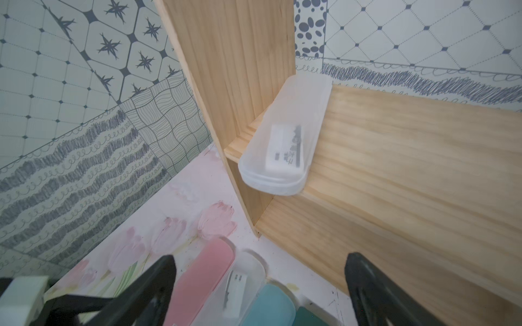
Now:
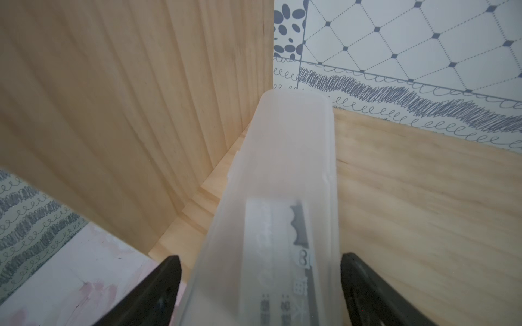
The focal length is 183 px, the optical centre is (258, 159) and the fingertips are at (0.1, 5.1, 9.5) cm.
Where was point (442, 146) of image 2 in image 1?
[408, 102]
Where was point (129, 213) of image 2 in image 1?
[219, 122]
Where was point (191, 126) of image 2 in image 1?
[245, 88]
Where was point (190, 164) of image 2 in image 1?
[244, 109]
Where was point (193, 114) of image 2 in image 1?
[246, 82]
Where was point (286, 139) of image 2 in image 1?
[297, 99]
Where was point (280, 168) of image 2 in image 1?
[292, 112]
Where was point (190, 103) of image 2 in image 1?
[245, 76]
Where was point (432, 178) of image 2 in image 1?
[390, 119]
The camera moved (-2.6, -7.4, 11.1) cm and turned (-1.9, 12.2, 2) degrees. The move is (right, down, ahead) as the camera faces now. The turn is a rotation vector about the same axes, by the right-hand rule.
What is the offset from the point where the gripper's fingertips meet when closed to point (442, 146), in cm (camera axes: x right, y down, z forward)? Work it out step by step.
Same point in image 1: (408, 102)
Lens distortion: small
With the camera's turn undone = (408, 102) rotated by (1.9, -12.2, -2) degrees = (351, 99)
Shift in x = 351 - 442 = -91 px
Pixels from centre = 351 - 258 = 93 px
Depth = (focal length * move right - pixels from centre * move ahead) / shift = (183 * (-2.6) - 93 * 11.1) / (-91) = (-475.8 - 1032.3) / (-91) = -1508.1 / (-91) = 16.6 cm
Right of the camera = (x - centre x) * depth / focal length = (442 - 258) * 16.6 / 183 = 16.7 cm
Down from the camera = (y - centre y) * depth / focal length = (146 - 159) * 16.6 / 183 = -1.2 cm
Offset = (right, down, depth) - fingertips = (16.7, -1.2, 16.6) - (0.1, 5.1, 9.5) = (16.6, -6.3, 7.1) cm
Between the fingers? no
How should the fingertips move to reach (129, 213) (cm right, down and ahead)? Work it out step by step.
Same point in image 1: (219, 122)
Lens distortion: small, but non-square pixels can throw off triangulation
Depth by eye ~ 9.6 cm
Right of the camera = (x - centre x) * depth / focal length = (129 - 258) * 9.6 / 183 = -6.8 cm
Down from the camera = (y - centre y) * depth / focal length = (213 - 159) * 9.6 / 183 = 2.8 cm
Offset = (right, down, depth) - fingertips = (-6.8, 2.8, 9.6) - (0.1, 5.1, 9.5) = (-6.9, -2.3, 0.1) cm
Between the fingers? no
